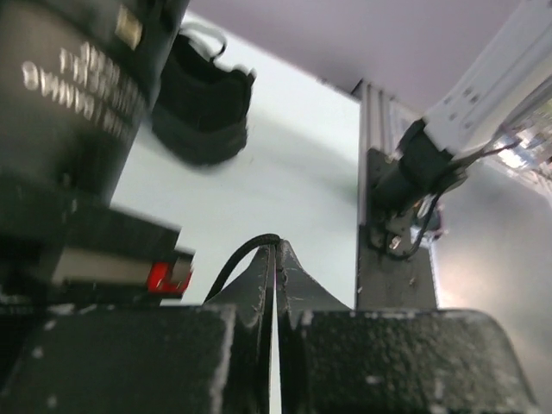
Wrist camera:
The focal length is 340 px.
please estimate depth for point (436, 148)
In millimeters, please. 383 mm
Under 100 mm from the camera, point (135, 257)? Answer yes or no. Yes
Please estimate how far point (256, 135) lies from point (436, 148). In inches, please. 9 in
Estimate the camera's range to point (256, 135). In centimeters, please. 47 cm
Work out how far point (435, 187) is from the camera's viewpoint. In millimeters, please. 417 mm
